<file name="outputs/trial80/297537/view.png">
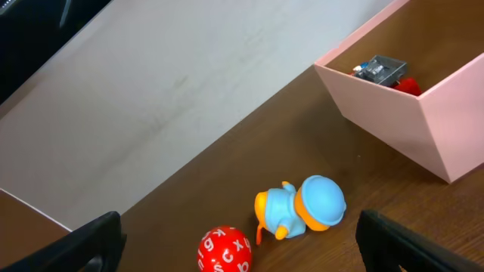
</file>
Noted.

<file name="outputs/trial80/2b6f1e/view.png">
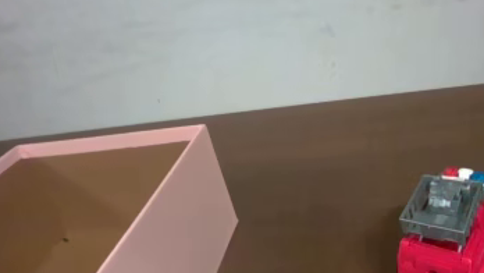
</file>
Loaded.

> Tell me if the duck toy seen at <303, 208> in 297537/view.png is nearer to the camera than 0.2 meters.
No.
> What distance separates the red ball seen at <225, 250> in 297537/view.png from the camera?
Around 0.264 meters.
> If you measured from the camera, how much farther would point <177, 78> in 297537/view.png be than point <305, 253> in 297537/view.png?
My estimate is 0.310 meters.
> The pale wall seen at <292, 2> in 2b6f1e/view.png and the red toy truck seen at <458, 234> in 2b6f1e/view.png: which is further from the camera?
The pale wall is more distant.
